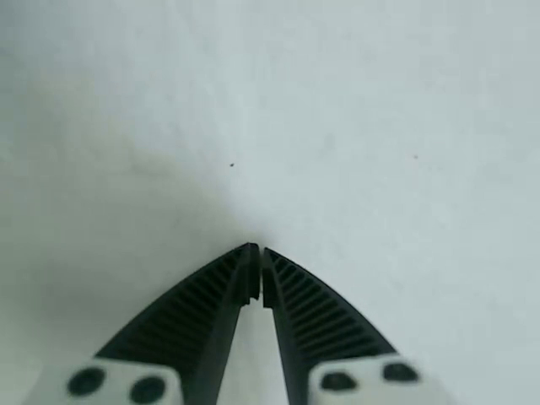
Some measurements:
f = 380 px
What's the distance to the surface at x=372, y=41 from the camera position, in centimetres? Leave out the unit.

11.2

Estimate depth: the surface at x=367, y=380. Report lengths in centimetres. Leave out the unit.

7.4

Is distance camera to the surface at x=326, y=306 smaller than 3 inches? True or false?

false

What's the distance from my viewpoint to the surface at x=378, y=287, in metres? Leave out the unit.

0.129

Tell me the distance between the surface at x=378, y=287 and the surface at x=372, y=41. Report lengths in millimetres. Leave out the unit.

78

